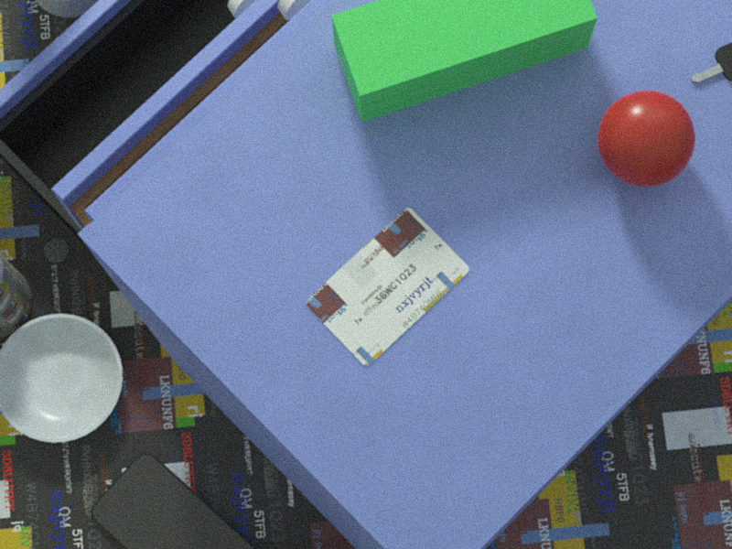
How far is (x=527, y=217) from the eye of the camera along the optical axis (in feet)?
3.39

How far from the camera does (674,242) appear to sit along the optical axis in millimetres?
1028

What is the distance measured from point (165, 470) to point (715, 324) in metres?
0.49

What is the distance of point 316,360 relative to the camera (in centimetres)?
101.6

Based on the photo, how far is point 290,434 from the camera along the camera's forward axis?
1006 millimetres

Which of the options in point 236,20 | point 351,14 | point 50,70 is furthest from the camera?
point 50,70

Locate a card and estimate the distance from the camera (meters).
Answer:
[387,286], 1.024 meters

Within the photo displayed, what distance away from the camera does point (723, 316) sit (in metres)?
1.49

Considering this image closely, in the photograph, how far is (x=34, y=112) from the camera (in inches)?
57.68

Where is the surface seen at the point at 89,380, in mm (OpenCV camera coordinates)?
(-239, 91, 1485)

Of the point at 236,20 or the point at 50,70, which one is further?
the point at 50,70

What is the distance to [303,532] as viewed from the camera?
145.9cm

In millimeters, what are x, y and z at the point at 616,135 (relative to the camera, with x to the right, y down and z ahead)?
(144, -80, 993)

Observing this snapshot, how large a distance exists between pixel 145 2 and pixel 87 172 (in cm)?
33.7

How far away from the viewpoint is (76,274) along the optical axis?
151.0cm

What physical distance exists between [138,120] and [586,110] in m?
0.32

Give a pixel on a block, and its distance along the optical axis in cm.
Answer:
(449, 45), 100.3 cm

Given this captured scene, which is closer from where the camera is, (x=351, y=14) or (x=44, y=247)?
(x=351, y=14)

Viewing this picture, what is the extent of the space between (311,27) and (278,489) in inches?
20.80
